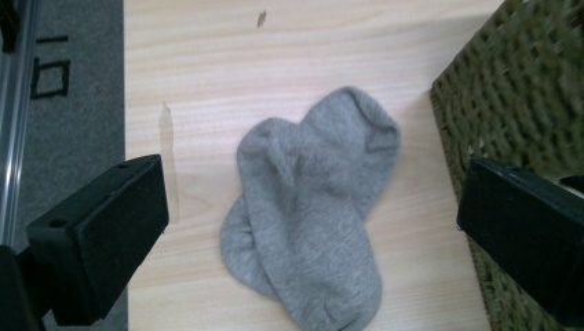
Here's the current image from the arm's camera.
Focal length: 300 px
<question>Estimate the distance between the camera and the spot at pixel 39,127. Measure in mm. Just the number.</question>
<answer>923</answer>
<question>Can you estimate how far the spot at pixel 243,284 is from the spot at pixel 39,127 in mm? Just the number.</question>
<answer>1063</answer>
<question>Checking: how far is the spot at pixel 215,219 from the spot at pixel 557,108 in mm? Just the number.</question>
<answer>197</answer>
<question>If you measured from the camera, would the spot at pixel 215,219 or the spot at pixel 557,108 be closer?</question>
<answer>spot at pixel 557,108</answer>
